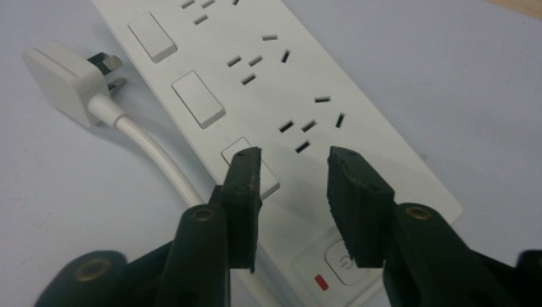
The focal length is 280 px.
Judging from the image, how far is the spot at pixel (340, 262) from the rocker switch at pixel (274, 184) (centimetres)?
4.4 cm

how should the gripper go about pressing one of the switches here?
close the jaws and push down gently on one end of the switch, keeping the tips out of the socket holes.

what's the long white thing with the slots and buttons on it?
a power strip

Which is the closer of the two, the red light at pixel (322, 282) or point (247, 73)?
the red light at pixel (322, 282)

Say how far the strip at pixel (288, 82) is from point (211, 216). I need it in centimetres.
9.1 cm

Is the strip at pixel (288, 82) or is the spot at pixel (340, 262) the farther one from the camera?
the strip

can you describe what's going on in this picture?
a white multi-socket extension lead is lying on a pale surface, with its cable and plug off to the left. the dark jaws of a gripper are open over its lower end, near the switches.

